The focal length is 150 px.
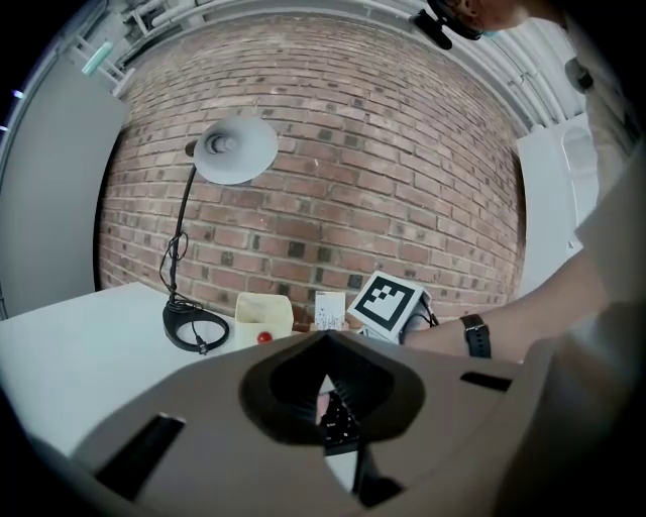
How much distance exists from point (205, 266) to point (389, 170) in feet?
2.027

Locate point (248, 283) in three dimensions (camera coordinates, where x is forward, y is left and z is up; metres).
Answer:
(0.397, 0.210, -0.073)

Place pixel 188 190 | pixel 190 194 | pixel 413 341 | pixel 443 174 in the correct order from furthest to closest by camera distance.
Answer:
pixel 443 174, pixel 190 194, pixel 188 190, pixel 413 341

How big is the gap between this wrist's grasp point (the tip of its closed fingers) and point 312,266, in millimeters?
305

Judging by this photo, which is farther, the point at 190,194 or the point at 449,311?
the point at 449,311

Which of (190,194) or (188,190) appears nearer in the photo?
(188,190)

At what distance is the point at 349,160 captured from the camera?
1.289 feet

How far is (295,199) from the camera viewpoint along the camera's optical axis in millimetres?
391

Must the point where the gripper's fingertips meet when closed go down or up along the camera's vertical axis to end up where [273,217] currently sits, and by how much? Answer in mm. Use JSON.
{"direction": "up", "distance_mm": 160}

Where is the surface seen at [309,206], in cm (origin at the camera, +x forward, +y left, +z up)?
(39.6, 3.9, 13.6)

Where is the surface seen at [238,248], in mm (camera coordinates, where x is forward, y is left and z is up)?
(389, 235, 23)

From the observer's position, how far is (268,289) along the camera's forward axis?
404 mm

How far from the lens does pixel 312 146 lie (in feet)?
1.246

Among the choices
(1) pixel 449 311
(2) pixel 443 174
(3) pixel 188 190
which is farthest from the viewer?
(1) pixel 449 311

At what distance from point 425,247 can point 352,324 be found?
33.5cm

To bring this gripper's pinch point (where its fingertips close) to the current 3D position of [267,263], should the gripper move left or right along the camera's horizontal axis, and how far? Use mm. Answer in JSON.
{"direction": "left", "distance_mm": 160}

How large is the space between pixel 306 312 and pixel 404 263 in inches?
12.91

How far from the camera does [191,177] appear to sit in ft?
0.880

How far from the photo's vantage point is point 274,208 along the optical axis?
388 mm

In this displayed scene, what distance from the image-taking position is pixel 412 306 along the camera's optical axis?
5.24 inches

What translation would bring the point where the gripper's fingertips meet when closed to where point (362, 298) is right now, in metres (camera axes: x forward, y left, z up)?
(0.062, -0.038, 0.005)

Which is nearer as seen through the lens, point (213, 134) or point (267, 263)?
point (213, 134)

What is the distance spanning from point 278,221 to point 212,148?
229 mm

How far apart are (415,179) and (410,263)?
0.890 feet

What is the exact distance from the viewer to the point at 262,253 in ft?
1.297

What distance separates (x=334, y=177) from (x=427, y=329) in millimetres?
404

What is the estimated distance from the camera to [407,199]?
419 millimetres
